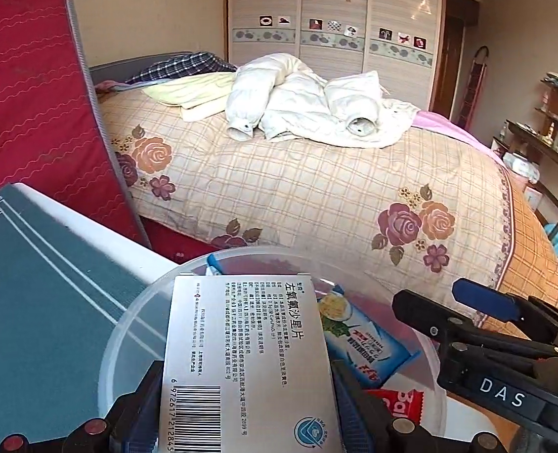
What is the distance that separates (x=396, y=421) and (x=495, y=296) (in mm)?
158

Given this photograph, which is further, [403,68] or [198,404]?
[403,68]

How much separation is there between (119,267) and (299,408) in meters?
0.234

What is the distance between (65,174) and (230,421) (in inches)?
28.64

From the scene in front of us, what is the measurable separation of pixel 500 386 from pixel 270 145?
884 millimetres

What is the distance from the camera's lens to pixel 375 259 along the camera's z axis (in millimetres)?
846

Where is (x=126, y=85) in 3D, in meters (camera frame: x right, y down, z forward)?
(-0.584, -0.604, 1.035)

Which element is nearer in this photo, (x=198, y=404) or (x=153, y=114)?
(x=198, y=404)

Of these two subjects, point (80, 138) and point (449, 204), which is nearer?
point (80, 138)

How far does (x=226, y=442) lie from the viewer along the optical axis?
79 mm

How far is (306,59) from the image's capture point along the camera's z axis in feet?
10.025

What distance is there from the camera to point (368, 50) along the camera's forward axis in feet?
9.329

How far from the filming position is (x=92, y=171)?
658 mm

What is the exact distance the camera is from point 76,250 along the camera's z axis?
275mm

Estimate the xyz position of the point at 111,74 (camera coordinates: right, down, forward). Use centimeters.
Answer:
(-88.5, -90.9, 138.0)

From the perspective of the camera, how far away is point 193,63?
1.029m

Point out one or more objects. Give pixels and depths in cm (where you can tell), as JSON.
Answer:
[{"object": "clear plastic bowl", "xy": [131, 334]}, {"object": "teal table", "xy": [1, 314], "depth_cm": 19.4}, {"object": "white medicine box", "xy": [249, 384], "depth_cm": 9.6}]

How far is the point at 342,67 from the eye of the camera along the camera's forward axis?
3033 millimetres
